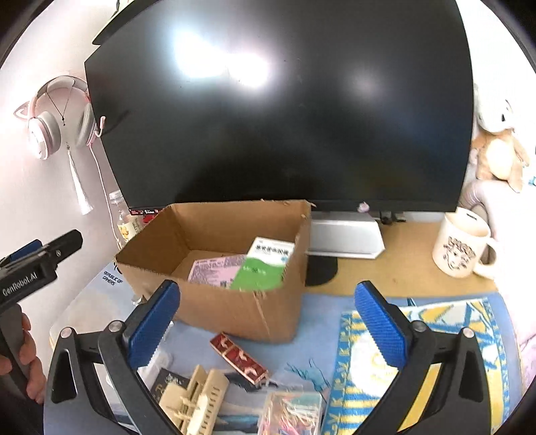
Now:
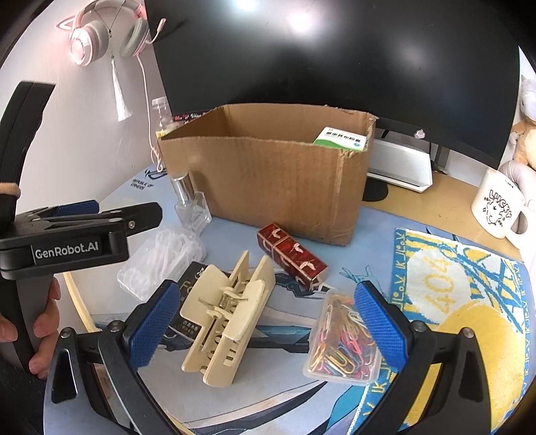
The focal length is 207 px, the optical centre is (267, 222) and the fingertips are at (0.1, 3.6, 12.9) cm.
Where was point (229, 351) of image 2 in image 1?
out of view
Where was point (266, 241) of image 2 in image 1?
[216, 350]
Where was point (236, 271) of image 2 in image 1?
[192, 383]
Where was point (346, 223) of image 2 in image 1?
[283, 331]
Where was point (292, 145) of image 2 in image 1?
[215, 289]
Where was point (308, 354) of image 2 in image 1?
out of view
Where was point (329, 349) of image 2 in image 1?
[272, 433]
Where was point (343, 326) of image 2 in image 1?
[283, 416]
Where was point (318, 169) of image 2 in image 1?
[242, 305]
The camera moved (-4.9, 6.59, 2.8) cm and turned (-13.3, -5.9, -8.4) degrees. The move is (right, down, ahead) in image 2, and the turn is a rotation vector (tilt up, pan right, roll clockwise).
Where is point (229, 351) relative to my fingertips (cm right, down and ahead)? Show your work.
Match in image 1: out of view, so can't triangulate
Estimated depth ≈ 12.0 cm
Right of the camera ≈ -2.6 cm
Down from the camera ≈ 8.9 cm
From the fingertips = (right, down, depth) - fingertips = (-2.6, 8.9, 12.0) - (0.1, 3.6, 12.9) = (-2.7, 5.3, -0.9) cm
Between the fingers? no
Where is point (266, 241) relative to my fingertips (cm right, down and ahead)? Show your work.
Match in image 1: (216, 350)
Lens distortion: too large to triangulate
Estimated depth ≈ 19.1 cm
Right of the camera = (x - centre x) * depth / focal length = (266 - 267) * 19.1 / 207 = -0.1 cm
Down from the camera = (y - centre y) * depth / focal length = (241 - 222) * 19.1 / 207 = 1.8 cm
From the fingertips = (right, down, depth) - fingertips = (-0.1, 1.8, 19.1) - (0.1, 3.6, 12.9) = (-0.2, -1.8, 6.2) cm
Between the fingers? no
